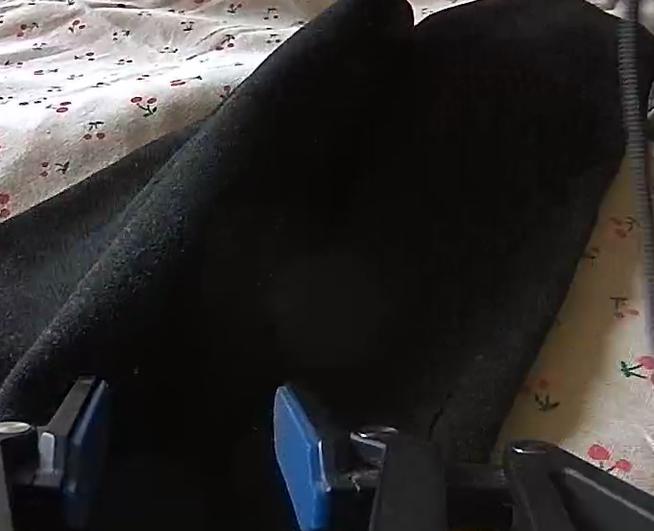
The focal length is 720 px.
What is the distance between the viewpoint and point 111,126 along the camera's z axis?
1.081 ft

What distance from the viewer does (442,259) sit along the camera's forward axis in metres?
0.234

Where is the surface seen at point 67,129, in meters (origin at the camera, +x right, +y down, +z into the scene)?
(-0.125, -0.066, 0.327)

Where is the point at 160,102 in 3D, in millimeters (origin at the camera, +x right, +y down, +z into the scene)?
(-81, -81, 344)

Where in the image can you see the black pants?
(328, 178)

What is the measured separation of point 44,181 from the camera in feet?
0.998

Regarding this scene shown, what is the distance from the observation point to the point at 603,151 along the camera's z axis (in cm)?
31.4

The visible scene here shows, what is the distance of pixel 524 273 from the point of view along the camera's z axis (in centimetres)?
23.8

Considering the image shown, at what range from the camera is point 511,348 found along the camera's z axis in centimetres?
20.6

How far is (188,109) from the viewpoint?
0.344 m

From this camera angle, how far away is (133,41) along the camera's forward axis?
0.480 meters

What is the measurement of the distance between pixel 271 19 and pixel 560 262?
356 mm
